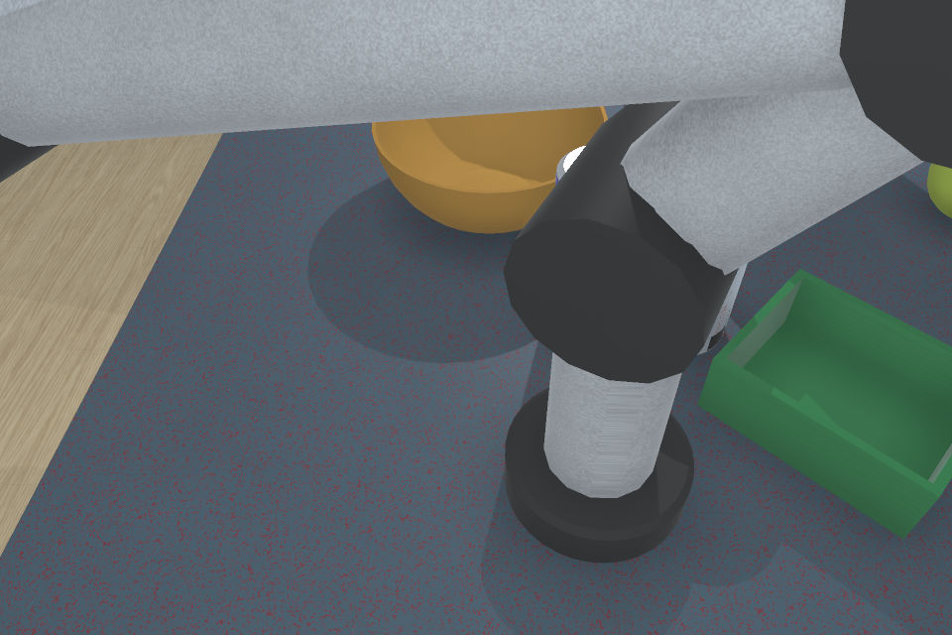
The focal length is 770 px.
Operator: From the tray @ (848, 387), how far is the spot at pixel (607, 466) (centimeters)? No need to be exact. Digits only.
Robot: 21
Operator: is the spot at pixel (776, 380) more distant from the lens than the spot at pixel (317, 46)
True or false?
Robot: true
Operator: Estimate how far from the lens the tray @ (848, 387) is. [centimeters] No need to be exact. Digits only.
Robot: 51
